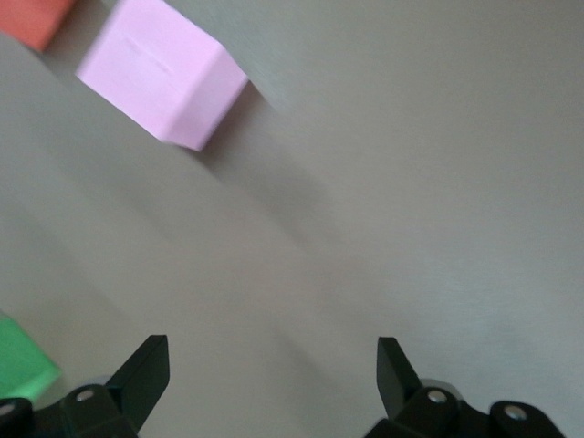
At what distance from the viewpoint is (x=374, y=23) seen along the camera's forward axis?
0.23 meters

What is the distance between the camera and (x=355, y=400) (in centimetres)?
26.4

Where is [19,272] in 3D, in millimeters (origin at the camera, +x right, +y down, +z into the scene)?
(-223, 40, 284)

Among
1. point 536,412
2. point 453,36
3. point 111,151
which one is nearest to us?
point 536,412

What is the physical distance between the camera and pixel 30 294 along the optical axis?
0.934 ft

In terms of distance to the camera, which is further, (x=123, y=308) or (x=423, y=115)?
(x=123, y=308)

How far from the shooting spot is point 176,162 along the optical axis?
259mm

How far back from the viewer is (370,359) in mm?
259

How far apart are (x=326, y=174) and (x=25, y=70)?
0.787 ft

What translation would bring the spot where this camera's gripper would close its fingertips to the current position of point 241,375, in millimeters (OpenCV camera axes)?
(-31, 56, 108)

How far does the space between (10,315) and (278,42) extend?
304 millimetres

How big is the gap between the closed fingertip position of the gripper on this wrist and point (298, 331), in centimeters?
10.1

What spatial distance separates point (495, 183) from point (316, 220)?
4.85 inches

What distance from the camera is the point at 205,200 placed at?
260 millimetres

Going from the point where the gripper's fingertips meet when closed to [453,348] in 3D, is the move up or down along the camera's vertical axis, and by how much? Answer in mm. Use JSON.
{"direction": "down", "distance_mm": 27}

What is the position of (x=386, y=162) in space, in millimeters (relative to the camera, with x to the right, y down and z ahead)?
(63, -41, 243)

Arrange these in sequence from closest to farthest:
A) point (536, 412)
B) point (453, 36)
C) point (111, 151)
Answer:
point (536, 412) → point (453, 36) → point (111, 151)

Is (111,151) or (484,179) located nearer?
(484,179)

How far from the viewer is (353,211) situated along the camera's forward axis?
0.816 feet

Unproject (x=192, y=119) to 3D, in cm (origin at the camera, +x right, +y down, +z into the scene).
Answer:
(-6.2, -6.3, 21.3)

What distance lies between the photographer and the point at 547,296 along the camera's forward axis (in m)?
0.24

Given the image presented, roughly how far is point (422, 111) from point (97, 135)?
0.24 metres

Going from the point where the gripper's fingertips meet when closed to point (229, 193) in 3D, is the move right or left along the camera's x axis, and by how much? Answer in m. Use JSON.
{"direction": "left", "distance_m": 0.037}

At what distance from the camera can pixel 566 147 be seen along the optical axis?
9.04 inches

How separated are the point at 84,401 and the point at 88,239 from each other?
203 mm

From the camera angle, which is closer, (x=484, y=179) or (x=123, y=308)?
(x=484, y=179)

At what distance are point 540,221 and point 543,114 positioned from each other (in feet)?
0.23
